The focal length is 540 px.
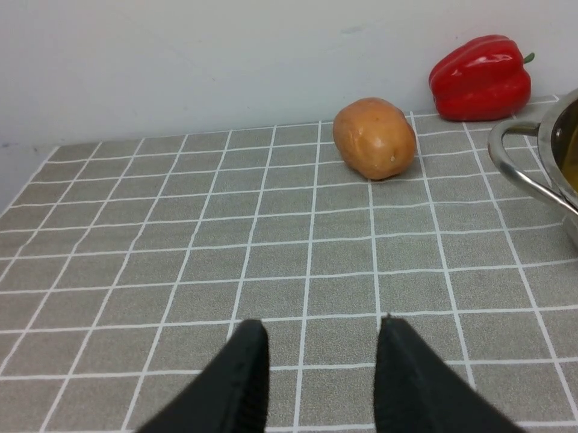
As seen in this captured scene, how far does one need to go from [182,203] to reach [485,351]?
0.879 ft

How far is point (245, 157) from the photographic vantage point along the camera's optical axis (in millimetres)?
504

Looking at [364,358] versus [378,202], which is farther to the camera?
[378,202]

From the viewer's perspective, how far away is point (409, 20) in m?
0.494

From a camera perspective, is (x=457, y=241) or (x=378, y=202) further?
(x=378, y=202)

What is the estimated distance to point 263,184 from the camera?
463mm

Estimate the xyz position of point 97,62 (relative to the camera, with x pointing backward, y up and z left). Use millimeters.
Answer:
(-528, 147, 182)

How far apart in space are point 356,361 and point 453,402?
0.743 feet

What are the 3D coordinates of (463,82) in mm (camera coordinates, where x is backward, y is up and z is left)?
(-482, 120, -156)

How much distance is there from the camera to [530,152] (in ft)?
1.464

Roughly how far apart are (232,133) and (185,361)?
0.287 meters

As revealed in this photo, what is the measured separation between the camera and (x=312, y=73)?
0.527 metres

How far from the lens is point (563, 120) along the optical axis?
34.2 centimetres

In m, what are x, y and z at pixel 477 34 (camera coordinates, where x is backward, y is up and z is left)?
(-0.499, 0.168, -0.173)

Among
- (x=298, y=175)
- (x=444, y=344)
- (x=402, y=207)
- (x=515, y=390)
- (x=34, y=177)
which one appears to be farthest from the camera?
(x=34, y=177)

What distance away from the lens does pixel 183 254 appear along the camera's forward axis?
1.309 feet

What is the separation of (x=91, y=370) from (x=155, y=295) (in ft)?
0.208

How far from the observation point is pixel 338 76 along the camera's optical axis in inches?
20.83

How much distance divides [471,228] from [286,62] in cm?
24.9

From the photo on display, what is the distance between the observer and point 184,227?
0.427m

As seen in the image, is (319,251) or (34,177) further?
(34,177)

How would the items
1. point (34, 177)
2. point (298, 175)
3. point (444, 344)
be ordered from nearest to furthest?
point (444, 344) → point (298, 175) → point (34, 177)

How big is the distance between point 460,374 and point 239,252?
0.175 metres
